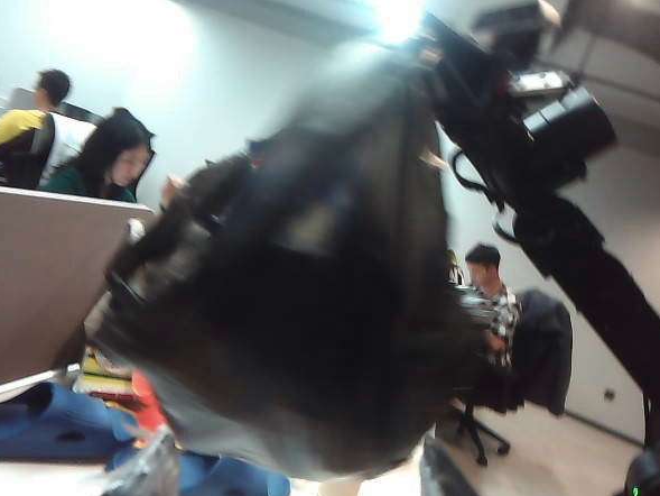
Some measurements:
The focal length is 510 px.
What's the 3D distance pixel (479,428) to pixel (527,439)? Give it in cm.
62

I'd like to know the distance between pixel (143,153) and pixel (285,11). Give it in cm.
369

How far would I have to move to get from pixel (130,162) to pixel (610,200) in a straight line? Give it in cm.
395

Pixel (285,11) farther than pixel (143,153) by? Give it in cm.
312

